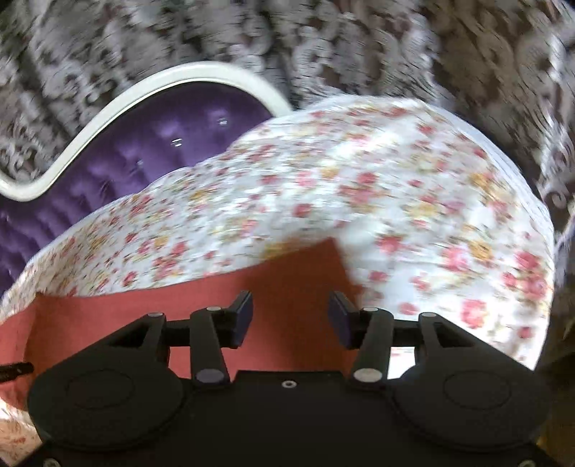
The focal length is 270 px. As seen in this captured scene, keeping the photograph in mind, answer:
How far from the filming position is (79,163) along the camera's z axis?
0.449 meters

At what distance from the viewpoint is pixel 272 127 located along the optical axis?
45.6 cm

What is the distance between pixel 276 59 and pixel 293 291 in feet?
1.534

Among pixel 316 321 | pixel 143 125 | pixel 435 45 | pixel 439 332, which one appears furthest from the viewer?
pixel 143 125

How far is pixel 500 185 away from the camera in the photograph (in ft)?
0.773

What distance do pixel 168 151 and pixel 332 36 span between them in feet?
1.304

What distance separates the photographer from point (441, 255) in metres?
0.207

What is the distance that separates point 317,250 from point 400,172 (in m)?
0.143

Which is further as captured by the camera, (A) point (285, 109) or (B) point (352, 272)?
(A) point (285, 109)

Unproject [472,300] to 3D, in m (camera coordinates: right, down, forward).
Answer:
(0.144, 0.051, 0.174)

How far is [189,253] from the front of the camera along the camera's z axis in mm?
304

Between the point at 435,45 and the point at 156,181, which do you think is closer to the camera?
the point at 435,45

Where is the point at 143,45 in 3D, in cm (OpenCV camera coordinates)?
(-29.0, -37.3, 36.5)

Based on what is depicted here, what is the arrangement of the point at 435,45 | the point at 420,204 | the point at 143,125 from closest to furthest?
the point at 420,204 → the point at 435,45 → the point at 143,125

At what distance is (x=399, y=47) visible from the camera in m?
0.367

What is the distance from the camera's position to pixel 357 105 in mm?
447

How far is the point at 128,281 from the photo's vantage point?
308 mm

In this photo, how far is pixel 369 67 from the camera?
470 mm

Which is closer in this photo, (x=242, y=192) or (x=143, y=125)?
(x=242, y=192)

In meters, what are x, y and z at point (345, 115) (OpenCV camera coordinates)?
(0.095, -0.211, 0.431)

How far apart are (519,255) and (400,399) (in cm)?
23.1

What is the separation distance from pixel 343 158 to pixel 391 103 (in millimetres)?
205

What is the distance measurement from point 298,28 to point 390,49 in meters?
0.175
